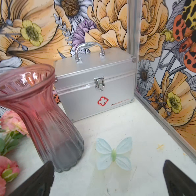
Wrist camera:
1. Less than 500 millimetres from the camera: is that where the pale blue paper butterfly located at column 113, row 154 is?
Yep
2. I need the actual distance from the desk located at column 140, row 129 to the silver first-aid case located at column 94, row 88, not the on-screen one. (in mm) No need to be exact. Spell it out.
One hundred eighty-seven millimetres
3. Which is nearer to the camera, would you say: the pink-grey vase located at column 49, row 129 or the desk located at column 140, row 129?
The pink-grey vase
4. Quick one: pixel column 78, row 11 or pixel column 172, row 85, which is farther out from the camera?
Pixel column 78, row 11
5. How far does the camera sit from the silver first-aid case located at column 94, row 88, in mm? No need to be exact. Spell it out.
Three hundred forty-nine millimetres
6. Is pixel column 187, row 28 at a shallower depth than pixel column 174, row 123?
Yep
7. Distance of pixel column 145, row 96 from the lens, in mm? No need to be exact. Spell it out.
Four hundred eighty-nine millimetres
8. Of pixel column 154, row 45 and pixel column 136, row 179, which lies nearer to the camera?
Pixel column 136, row 179
